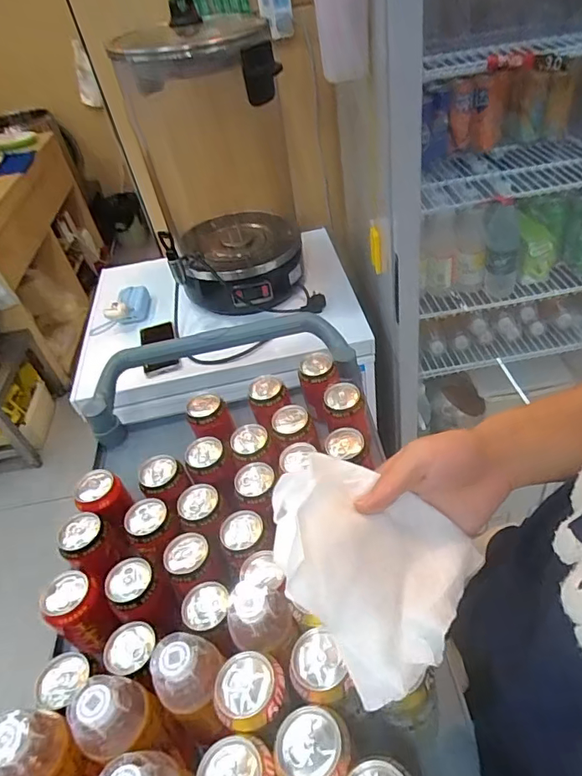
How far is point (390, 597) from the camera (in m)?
0.33
